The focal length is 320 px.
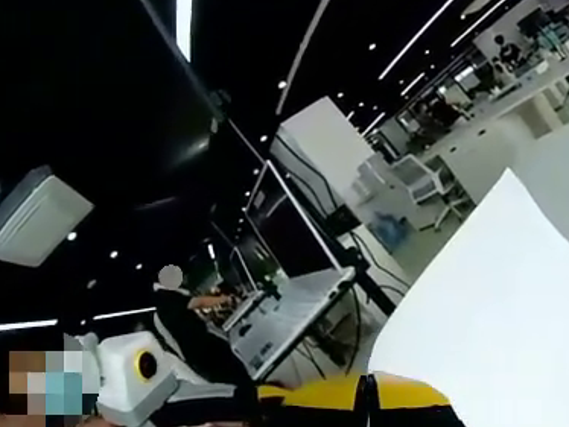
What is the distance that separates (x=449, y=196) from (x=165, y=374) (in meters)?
3.374

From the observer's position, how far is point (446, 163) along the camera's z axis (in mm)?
2709

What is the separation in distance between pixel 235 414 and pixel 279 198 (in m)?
0.421

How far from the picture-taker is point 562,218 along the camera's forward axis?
361 millimetres

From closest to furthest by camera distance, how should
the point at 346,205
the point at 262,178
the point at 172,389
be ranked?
1. the point at 172,389
2. the point at 262,178
3. the point at 346,205

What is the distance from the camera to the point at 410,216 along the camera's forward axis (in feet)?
11.894

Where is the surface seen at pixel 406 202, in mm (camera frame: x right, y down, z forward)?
(1419, -136, 3553)

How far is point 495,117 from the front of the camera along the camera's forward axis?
2080 mm

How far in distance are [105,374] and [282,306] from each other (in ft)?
1.827

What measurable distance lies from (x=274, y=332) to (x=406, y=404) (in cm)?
54.2

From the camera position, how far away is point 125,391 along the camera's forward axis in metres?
0.194

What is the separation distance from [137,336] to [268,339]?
0.387 m

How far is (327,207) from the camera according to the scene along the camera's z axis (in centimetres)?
475.0

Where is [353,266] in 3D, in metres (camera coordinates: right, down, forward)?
(0.123, 0.096, 0.562)

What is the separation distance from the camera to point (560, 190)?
0.425 m

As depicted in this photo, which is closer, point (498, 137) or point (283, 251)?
point (283, 251)

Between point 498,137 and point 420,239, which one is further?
point 420,239

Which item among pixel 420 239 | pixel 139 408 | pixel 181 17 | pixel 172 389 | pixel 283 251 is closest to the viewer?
pixel 139 408

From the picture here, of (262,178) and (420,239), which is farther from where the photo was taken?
(420,239)

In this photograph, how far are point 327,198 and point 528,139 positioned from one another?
2959mm

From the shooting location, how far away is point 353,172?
4542mm

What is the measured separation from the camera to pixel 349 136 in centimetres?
479.2

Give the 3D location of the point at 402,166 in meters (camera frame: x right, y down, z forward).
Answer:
(1.249, -0.524, 3.265)
